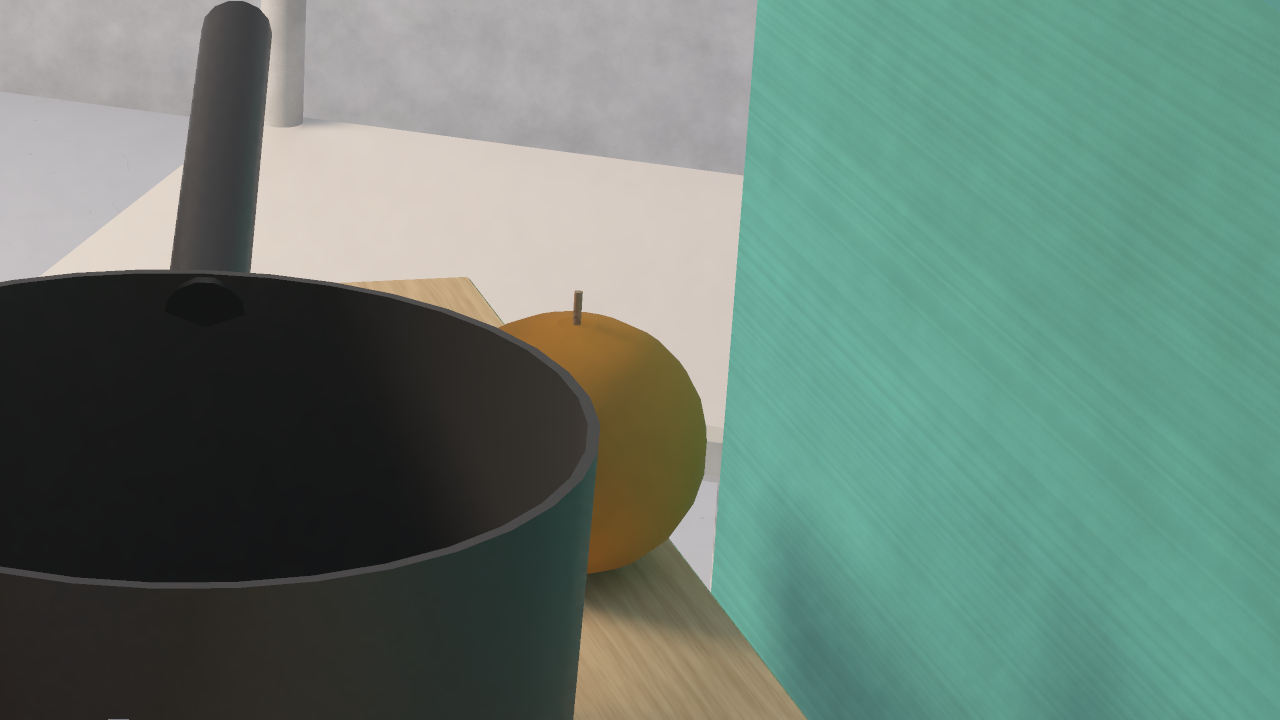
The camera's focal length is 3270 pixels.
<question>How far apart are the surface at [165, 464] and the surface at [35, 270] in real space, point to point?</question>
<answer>Around 227.0 centimeters, point to point.</answer>
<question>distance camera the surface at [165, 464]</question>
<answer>Approximately 89.0 centimeters.</answer>
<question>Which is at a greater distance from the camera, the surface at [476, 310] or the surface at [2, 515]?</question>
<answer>The surface at [476, 310] is deeper.</answer>
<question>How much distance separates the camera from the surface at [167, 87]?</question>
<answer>I'd say 359.7 centimeters.</answer>
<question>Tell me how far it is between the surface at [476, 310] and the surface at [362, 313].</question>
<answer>roughly 32.6 centimeters</answer>
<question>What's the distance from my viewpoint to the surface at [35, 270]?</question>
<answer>The surface at [35, 270] sits about 311.3 centimeters away.</answer>
